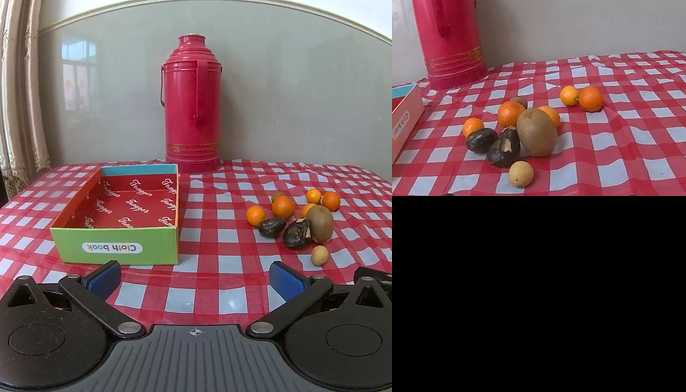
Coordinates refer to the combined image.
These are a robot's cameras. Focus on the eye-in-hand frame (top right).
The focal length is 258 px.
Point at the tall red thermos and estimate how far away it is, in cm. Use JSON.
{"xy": [448, 16], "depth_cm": 46.7}
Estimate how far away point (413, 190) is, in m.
0.271
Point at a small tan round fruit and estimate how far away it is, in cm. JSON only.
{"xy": [521, 173], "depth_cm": 25.1}
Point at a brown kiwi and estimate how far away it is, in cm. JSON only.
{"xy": [537, 132], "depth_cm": 27.4}
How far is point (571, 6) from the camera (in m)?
0.590
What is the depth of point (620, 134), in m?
0.317
